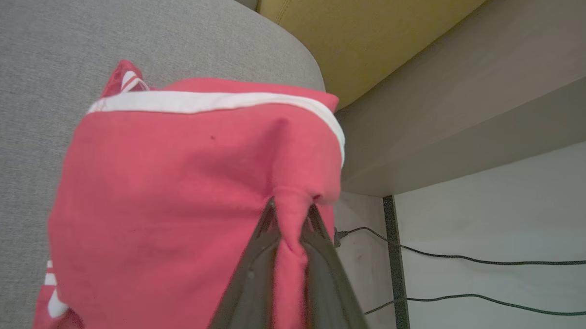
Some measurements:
Query: Tell me the distance between the camera and point 198,73.
[a] 51.9 centimeters
[b] 25.7 centimeters
Result: b
Query: What's the depth to point 467,154?
[a] 51.3 centimeters
[b] 89.2 centimeters
Result: a
Query: what depth is point 36,278 at
[a] 135.0 centimeters
[b] 13.6 centimeters
[c] 29.2 centimeters
[d] 62.7 centimeters
Result: b
Query: From the camera, how far is point 357,34?
[a] 43.2 centimeters
[b] 26.4 centimeters
[c] 16.2 centimeters
Result: a
Query: Point 261,67 is less than 80 centimeters from camera, true?
[a] Yes
[b] No
Result: a
Query: Need to know the nearer one: point 487,103 or point 224,26.
[a] point 487,103
[b] point 224,26
Result: b
